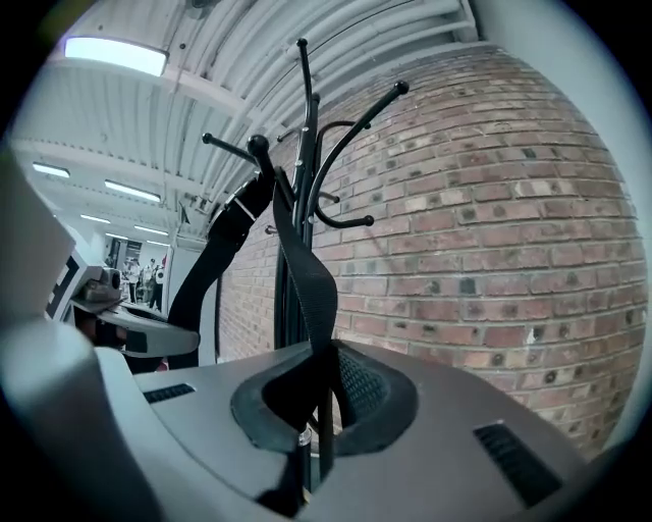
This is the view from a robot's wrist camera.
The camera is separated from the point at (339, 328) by 49 cm.
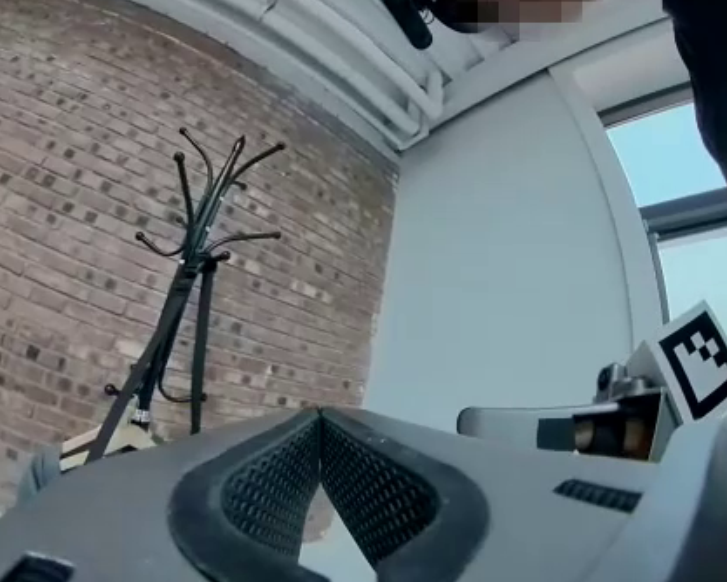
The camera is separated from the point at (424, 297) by 124 cm.
